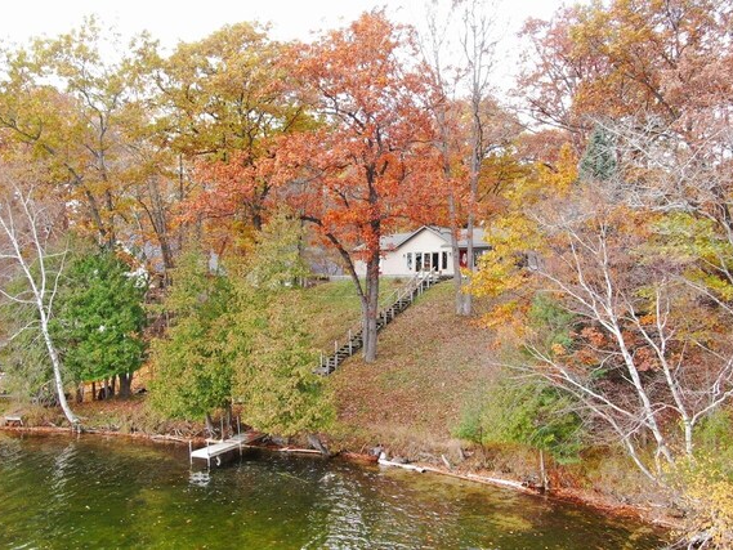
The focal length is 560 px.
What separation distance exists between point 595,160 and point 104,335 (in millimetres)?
24401

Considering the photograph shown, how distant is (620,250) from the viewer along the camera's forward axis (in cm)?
1777

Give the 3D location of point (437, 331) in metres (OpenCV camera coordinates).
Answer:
(3.95, 3.16, 31.14)

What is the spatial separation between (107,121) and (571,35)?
22769mm

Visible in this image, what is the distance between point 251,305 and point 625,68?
18773 millimetres

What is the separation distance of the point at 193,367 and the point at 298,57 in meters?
14.6

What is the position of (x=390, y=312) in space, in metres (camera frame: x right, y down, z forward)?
(1.50, 2.30, 34.34)

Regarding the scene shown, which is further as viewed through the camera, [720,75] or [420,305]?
[420,305]

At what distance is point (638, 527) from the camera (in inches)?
619

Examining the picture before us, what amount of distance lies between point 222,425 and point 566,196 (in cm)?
1734

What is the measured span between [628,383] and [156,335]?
77.3 ft

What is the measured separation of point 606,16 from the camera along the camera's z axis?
74.5 feet

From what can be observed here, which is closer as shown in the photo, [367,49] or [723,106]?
[723,106]

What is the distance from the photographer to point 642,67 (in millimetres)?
23424

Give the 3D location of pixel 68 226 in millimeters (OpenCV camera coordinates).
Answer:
(-19228, -3164, 35605)

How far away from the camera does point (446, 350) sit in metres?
28.7

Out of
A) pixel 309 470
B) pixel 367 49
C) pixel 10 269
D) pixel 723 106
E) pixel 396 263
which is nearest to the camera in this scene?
pixel 723 106

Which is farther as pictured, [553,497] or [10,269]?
[10,269]

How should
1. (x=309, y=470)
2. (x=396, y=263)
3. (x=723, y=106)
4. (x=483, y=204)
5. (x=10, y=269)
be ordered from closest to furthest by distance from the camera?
(x=723, y=106), (x=309, y=470), (x=10, y=269), (x=483, y=204), (x=396, y=263)

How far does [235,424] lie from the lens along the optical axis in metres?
25.5

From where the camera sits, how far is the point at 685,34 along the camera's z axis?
2265 cm

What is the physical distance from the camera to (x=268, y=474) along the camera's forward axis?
68.3ft

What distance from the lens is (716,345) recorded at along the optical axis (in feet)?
58.8
